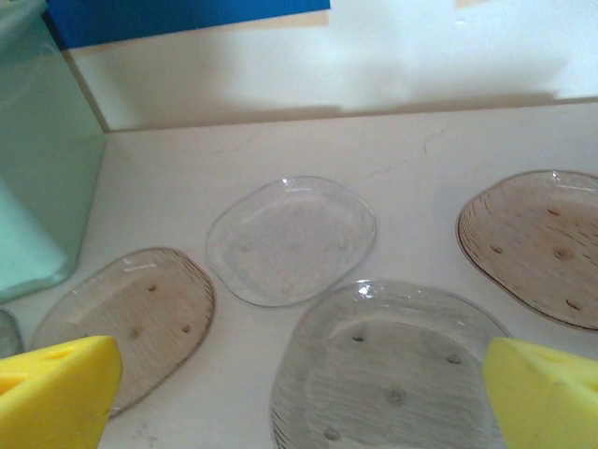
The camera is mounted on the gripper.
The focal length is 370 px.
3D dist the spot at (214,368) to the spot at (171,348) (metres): 0.043
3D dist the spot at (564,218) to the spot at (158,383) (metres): 0.341
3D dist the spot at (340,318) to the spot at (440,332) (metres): 0.070
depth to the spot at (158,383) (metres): 0.263
